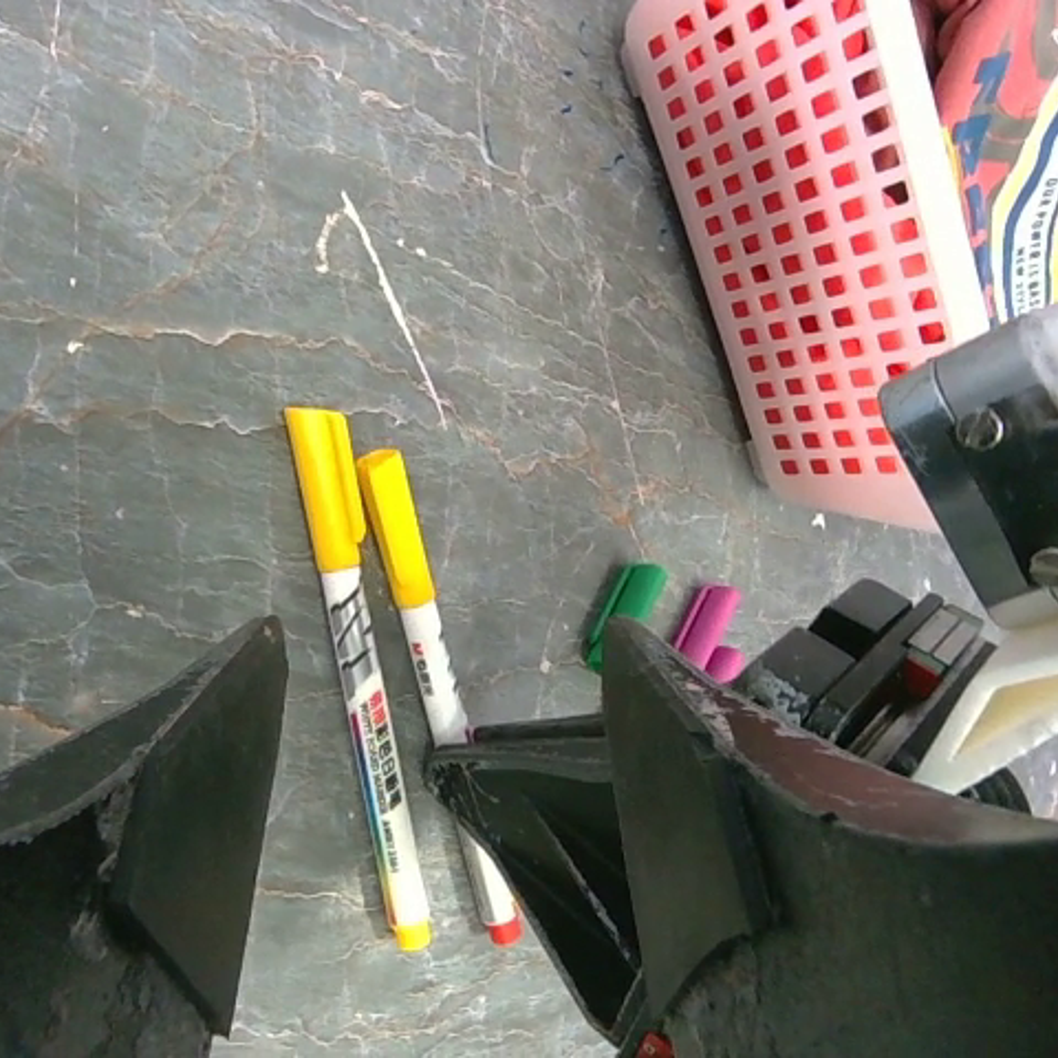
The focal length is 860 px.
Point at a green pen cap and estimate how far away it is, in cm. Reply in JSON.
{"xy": [640, 585], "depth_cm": 28.3}
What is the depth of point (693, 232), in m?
0.311
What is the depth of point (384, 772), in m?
0.214
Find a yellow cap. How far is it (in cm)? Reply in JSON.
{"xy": [380, 468], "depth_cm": 21.7}
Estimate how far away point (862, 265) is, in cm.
25.9
